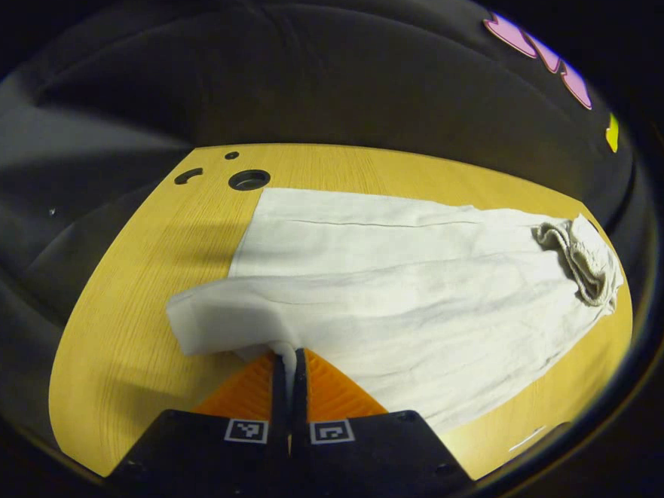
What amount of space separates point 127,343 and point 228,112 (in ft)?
1.155

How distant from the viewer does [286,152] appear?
33.7 cm

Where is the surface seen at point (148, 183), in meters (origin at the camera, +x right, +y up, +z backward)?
(-0.320, 0.137, -0.322)

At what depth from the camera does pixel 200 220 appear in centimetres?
22.3

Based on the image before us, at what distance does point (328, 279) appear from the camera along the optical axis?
18.0cm

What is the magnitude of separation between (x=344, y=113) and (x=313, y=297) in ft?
0.988

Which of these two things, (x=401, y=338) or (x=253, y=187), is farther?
(x=253, y=187)

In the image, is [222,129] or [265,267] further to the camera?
[222,129]

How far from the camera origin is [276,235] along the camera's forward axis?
0.700 feet

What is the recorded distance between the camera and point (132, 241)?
0.635ft

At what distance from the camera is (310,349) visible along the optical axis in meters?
0.137

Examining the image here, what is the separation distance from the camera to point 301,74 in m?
0.232

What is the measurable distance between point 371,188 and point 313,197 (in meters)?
0.078

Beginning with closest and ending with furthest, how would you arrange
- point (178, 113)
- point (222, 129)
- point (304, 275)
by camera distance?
point (304, 275)
point (178, 113)
point (222, 129)

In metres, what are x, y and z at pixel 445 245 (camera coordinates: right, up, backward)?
(0.115, 0.005, -0.226)

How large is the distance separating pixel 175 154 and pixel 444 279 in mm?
446

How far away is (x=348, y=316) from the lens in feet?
0.516

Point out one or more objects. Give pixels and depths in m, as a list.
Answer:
- wooden table (126,338): 0.125 m
